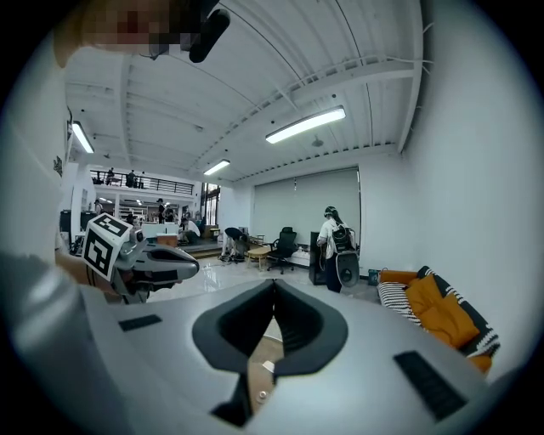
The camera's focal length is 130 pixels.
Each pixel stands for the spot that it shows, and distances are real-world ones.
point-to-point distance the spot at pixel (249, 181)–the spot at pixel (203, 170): 1.77 m
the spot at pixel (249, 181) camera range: 4.93 m
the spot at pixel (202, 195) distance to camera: 5.78 m
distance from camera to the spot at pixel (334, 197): 3.16 m
